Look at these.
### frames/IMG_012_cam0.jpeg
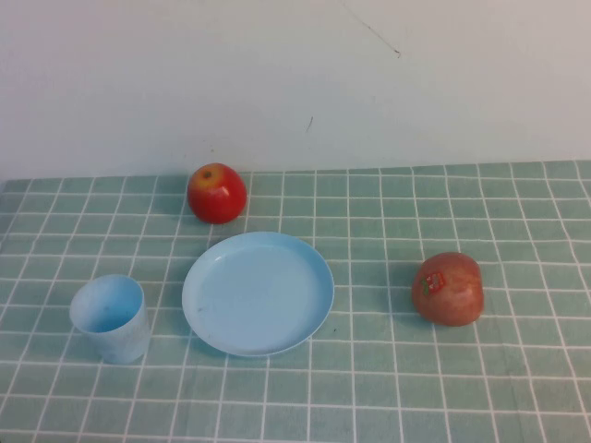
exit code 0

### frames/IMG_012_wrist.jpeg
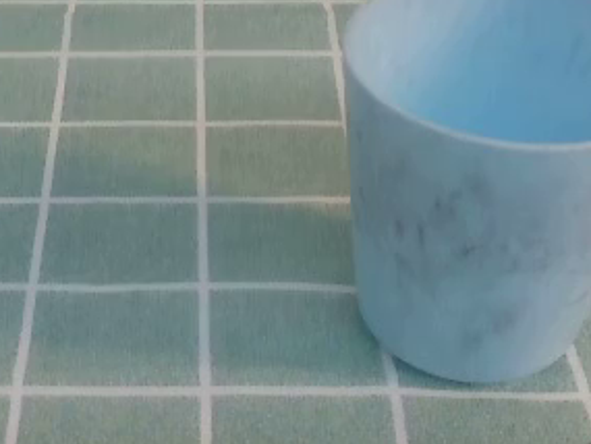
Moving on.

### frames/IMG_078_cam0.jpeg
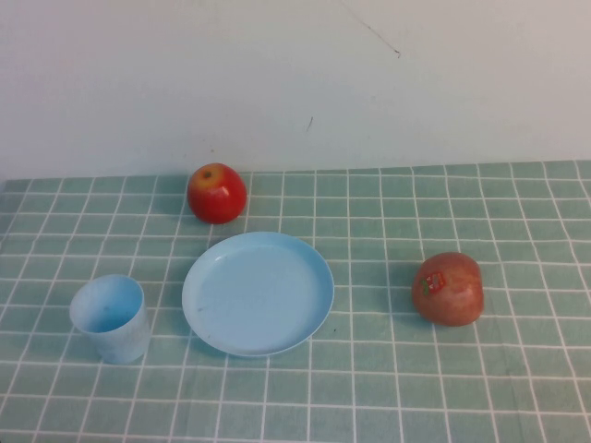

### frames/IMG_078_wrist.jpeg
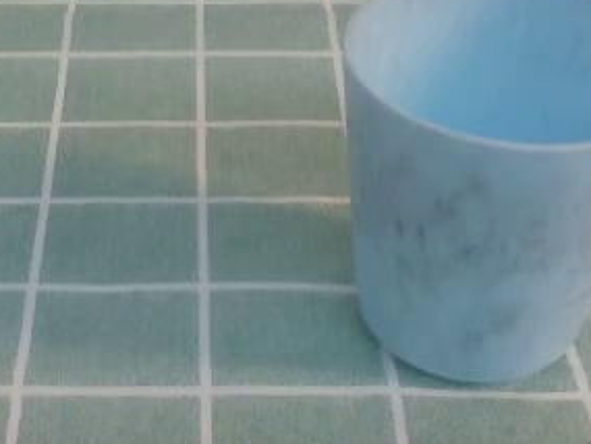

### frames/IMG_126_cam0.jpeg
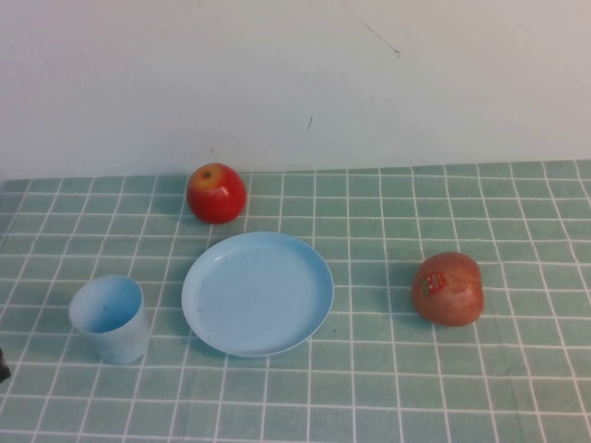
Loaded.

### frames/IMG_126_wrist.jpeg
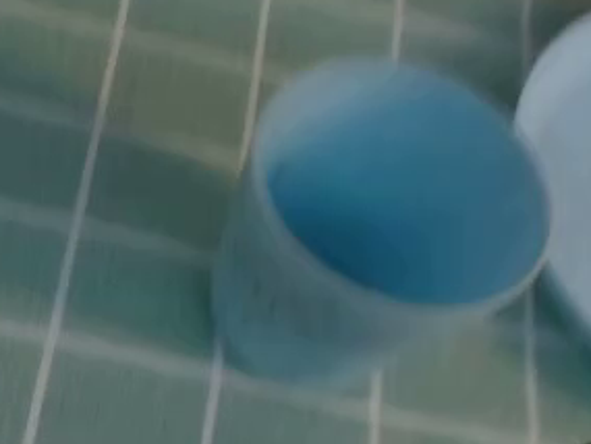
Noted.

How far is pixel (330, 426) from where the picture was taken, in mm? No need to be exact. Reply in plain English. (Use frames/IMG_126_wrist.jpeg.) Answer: Looks like 378 mm.
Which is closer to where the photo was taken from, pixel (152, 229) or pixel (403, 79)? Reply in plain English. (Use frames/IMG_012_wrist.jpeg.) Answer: Pixel (403, 79) is closest.
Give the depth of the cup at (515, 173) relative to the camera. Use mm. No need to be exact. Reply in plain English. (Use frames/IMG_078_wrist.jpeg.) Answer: It's 281 mm away.
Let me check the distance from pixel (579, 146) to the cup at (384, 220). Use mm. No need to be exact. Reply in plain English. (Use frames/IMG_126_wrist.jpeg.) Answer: Somewhere around 117 mm.
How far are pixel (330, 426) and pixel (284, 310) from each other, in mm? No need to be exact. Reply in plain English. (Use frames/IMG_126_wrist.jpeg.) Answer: It's about 62 mm.
